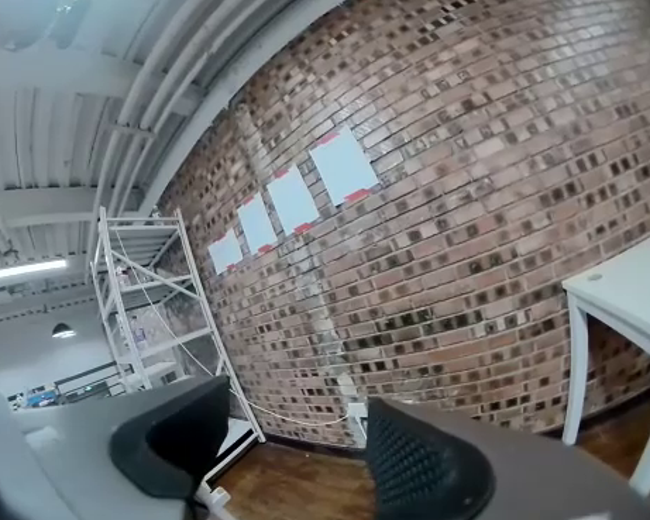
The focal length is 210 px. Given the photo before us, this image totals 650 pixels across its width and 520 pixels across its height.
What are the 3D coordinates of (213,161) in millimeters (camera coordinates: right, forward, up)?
(-734, 1266, 688)

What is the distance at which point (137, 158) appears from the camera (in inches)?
53.23

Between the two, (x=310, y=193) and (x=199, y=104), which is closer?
(x=310, y=193)

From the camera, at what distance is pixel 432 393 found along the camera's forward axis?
799 mm

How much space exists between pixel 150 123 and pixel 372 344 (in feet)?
6.675

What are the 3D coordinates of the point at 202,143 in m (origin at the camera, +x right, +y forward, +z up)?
(-0.866, 1.310, 0.882)

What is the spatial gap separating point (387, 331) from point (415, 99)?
959 millimetres

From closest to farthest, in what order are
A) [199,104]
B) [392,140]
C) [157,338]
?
[392,140]
[199,104]
[157,338]

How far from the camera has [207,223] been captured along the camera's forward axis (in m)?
1.340

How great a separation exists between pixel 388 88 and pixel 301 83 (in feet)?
1.490

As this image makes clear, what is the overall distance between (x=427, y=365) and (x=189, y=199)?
1.845m

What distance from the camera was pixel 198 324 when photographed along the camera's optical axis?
154.4 centimetres

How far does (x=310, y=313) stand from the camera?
1035mm

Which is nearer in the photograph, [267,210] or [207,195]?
[267,210]

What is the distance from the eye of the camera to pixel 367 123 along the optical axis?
0.832m

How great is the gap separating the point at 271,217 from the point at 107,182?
2.360 meters

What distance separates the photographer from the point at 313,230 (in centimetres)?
99.0

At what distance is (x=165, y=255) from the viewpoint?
169.0cm

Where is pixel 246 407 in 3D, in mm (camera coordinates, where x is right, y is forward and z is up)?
(-567, 1308, -1115)

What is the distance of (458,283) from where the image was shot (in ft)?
2.449

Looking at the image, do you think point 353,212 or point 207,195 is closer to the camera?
point 353,212

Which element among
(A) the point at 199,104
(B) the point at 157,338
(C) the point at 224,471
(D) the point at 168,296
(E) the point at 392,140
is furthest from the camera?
(B) the point at 157,338

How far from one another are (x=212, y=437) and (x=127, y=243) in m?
1.878
